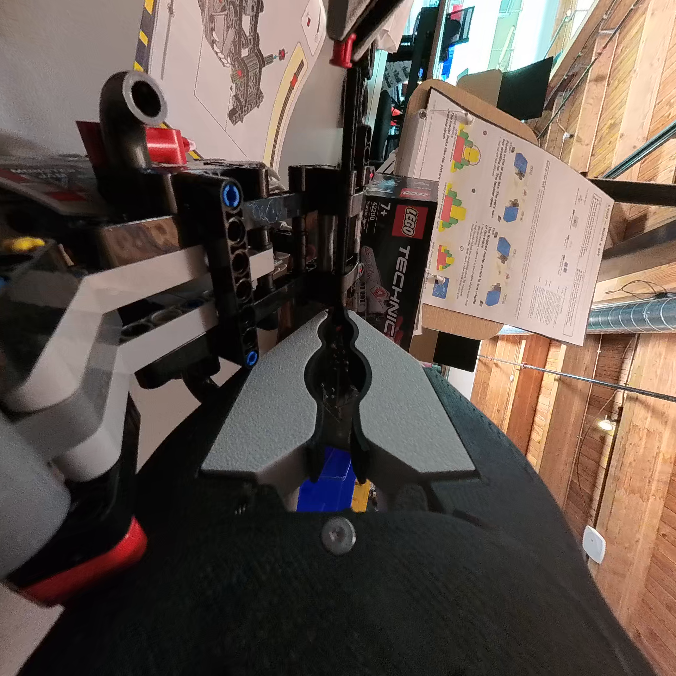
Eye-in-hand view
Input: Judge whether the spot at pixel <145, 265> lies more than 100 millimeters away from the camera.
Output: No
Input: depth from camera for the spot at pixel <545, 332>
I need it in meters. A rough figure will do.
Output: Approximately 0.49 meters
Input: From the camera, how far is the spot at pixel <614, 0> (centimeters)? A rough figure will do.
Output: Approximately 422 centimeters
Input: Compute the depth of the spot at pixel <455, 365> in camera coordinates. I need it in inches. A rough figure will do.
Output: Approximately 62 inches
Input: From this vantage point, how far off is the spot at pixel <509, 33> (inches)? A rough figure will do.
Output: Approximately 171 inches
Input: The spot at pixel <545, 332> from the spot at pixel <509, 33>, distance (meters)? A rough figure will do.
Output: Approximately 6.46 meters
